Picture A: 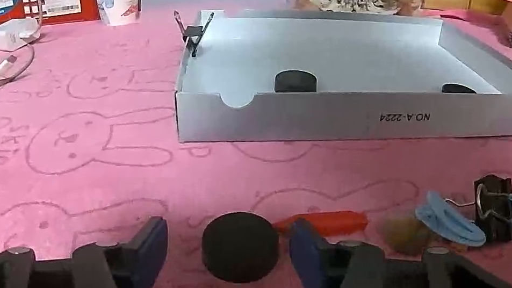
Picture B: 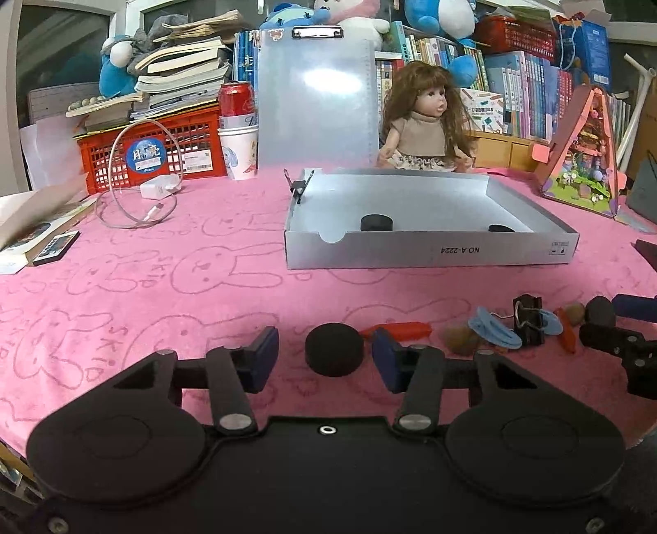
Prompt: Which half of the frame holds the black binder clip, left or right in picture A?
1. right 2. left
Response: 1

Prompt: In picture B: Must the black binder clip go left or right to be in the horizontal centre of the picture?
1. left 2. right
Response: 1

